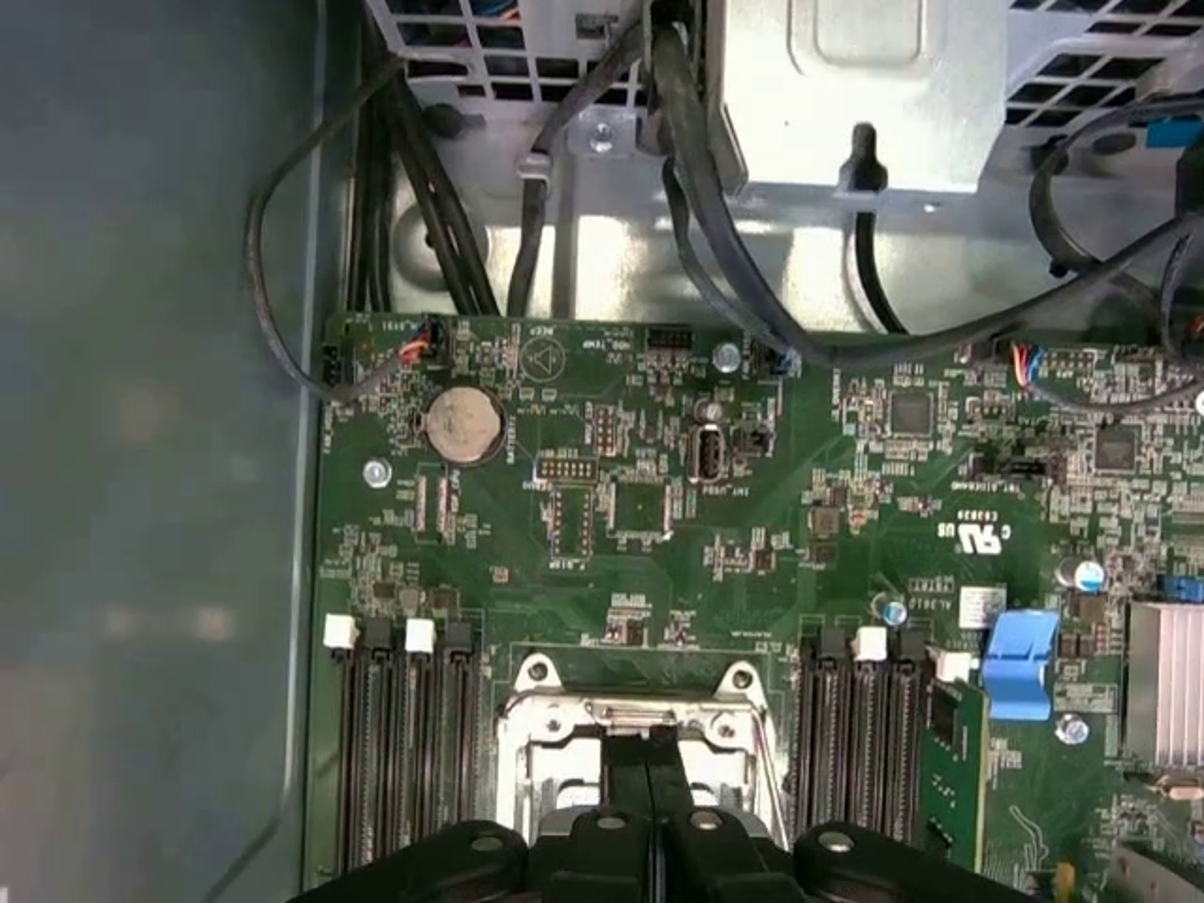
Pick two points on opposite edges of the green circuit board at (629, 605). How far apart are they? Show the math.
Physical size ~ 22.5 cm
Edges: (315, 600), (1123, 615)
Apparent size = sqrt((1123 - 315)**2 + (615 - 600)**2) = 808 px
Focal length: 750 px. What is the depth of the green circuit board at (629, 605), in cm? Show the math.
Depth = focal length * physical size / apparent size = 750 * 22.5 / 808 = 20.9 cm
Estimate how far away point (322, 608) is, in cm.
20.5
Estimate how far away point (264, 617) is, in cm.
18.1
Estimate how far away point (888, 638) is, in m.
0.198
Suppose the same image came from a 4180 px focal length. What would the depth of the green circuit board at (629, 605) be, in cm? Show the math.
Depth = focal length * physical size / apparent size = 4180 * 22.5 / 808 = 116.4 cm
